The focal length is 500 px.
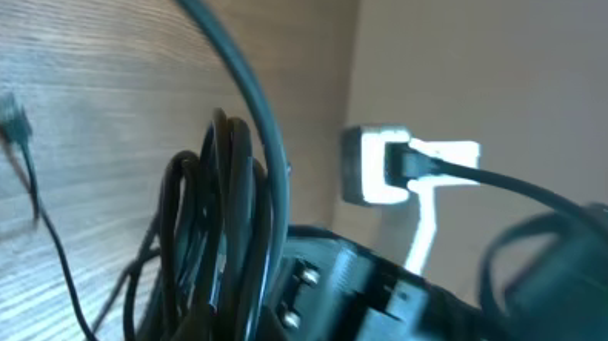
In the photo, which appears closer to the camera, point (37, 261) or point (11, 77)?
point (11, 77)

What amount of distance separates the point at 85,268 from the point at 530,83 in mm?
662

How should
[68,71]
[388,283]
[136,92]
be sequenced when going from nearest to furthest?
1. [388,283]
2. [68,71]
3. [136,92]

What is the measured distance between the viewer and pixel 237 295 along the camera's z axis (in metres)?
0.088

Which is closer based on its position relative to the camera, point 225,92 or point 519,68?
point 225,92

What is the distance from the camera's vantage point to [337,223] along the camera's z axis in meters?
0.912

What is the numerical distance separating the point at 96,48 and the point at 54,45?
0.034 meters

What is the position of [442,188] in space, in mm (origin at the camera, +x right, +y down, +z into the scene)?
(213, 27, 823)

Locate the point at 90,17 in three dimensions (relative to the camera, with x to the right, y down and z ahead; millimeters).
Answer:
(-132, -94, 289)

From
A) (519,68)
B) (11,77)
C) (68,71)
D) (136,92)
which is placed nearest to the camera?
(11,77)

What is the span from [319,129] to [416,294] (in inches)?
21.63

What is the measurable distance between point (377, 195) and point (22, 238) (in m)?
0.201

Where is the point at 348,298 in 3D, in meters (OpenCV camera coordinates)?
(0.018, 0.054, 0.216)

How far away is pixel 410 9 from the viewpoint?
805mm

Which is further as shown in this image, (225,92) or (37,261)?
(225,92)

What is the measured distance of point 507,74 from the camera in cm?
76.5

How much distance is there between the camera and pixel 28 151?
10.36 inches

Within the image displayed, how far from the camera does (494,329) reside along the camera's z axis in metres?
0.238

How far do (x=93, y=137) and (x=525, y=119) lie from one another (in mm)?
642

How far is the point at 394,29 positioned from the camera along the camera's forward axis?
820 millimetres

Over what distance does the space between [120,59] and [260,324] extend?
285 millimetres

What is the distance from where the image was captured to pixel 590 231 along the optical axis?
0.718 ft

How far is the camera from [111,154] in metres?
0.330
